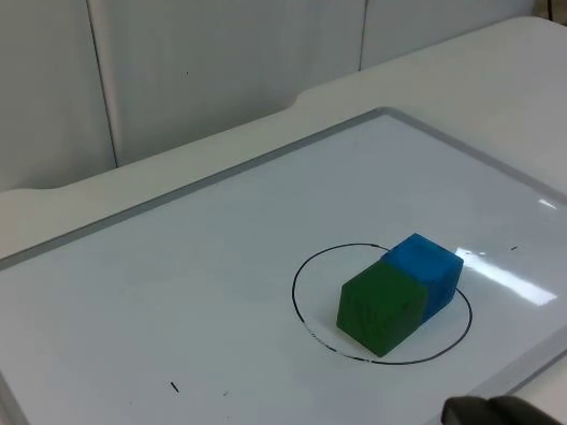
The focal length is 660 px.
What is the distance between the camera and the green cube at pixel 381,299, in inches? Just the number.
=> 19.8
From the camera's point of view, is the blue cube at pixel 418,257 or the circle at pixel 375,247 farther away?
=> circle
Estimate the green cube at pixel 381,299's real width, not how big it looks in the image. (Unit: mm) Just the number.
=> 69
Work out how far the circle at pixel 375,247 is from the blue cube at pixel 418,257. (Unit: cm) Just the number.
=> 9.5
